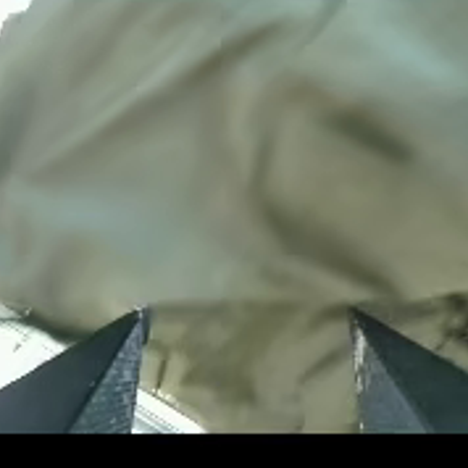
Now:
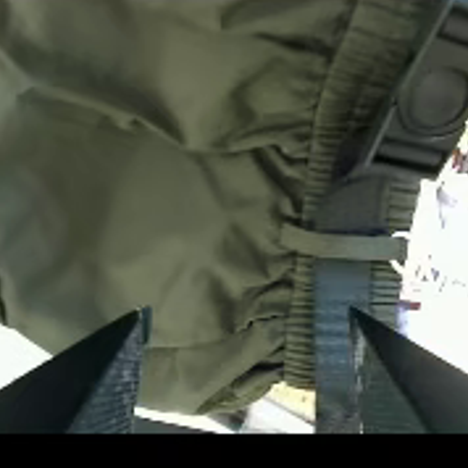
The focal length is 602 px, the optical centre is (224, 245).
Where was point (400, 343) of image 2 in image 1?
on the gripper
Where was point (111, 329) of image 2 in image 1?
on the gripper
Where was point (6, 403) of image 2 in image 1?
on the gripper
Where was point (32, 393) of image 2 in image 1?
on the gripper
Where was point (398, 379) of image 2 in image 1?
on the gripper
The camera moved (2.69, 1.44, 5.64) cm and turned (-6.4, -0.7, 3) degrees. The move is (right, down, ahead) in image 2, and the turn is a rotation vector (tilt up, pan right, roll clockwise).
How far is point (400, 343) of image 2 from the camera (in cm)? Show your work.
Match in image 1: it moves with the camera, so can't triangulate
Depth: about 13.9 cm
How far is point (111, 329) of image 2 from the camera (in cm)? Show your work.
Match in image 1: it moves with the camera, so can't triangulate
Depth: about 14.8 cm
